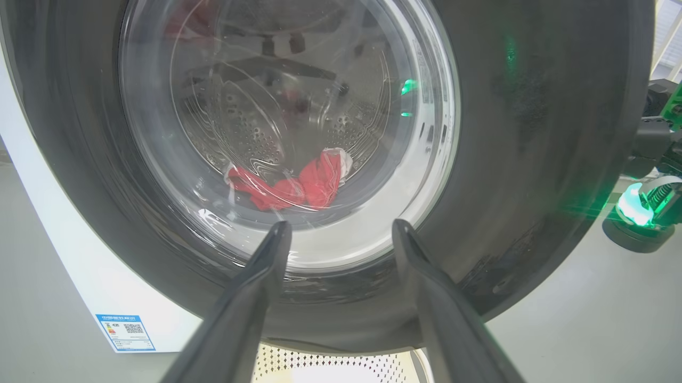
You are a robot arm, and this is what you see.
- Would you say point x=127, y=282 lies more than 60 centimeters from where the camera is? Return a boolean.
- False
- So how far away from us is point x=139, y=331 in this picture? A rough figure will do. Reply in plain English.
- That's 41 centimeters.
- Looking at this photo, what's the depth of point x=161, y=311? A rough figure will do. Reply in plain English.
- Depth: 39 centimeters.
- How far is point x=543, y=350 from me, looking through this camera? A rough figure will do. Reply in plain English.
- Depth: 56 centimeters.
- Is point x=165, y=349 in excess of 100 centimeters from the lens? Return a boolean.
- False
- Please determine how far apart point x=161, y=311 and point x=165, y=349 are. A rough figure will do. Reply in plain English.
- Roughly 11 centimeters.
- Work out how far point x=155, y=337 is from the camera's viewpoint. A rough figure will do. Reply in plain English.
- 43 centimeters, roughly.
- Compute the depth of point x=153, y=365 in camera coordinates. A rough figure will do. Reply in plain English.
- 45 centimeters from the camera.
